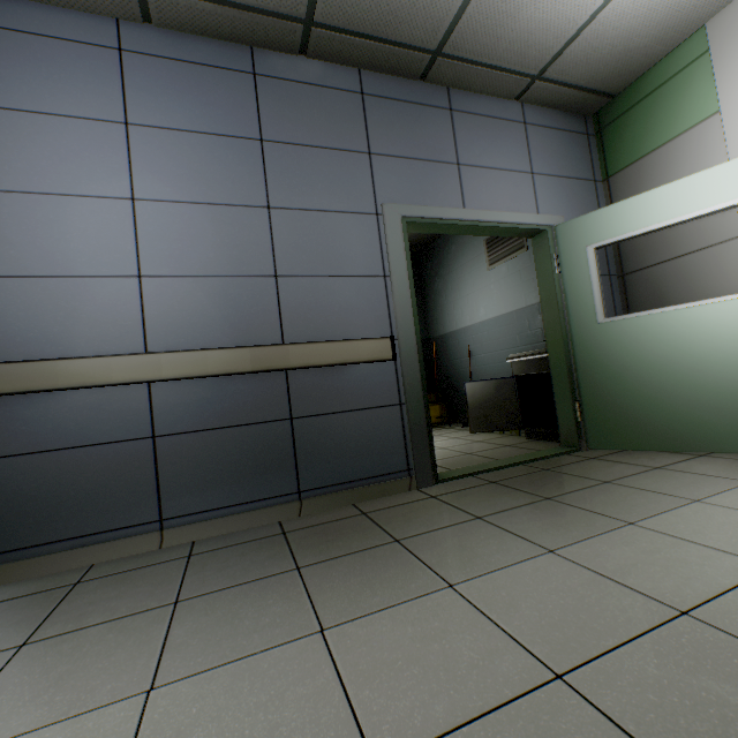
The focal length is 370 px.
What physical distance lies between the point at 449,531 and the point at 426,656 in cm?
89

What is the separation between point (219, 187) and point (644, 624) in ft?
9.84

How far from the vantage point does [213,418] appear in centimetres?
232

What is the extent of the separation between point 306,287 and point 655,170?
10.9 ft

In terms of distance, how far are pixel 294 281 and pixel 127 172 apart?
3.89 feet

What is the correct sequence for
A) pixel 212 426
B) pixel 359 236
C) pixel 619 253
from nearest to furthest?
pixel 212 426 → pixel 359 236 → pixel 619 253

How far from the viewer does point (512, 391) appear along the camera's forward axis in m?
4.32

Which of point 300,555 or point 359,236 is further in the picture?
point 359,236

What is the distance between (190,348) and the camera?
7.59 ft

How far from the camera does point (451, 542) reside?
1.77m

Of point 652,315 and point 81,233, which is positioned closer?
point 81,233

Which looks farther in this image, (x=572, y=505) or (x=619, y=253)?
(x=619, y=253)

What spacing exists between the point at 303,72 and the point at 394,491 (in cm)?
317

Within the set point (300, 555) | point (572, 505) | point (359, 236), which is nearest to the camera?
point (300, 555)

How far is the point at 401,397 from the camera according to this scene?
2.78 metres

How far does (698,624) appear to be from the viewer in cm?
106

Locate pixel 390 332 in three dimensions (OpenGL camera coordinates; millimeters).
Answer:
(162, 275, -2795)

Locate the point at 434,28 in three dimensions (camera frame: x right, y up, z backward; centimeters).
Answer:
(47, 244, -265)

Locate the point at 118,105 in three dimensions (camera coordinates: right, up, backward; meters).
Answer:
(-1.56, 1.64, -2.30)

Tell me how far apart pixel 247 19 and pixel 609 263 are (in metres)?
3.67

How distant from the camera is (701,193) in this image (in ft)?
8.72

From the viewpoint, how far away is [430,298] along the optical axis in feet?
22.9

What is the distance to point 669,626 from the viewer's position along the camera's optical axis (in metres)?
1.06
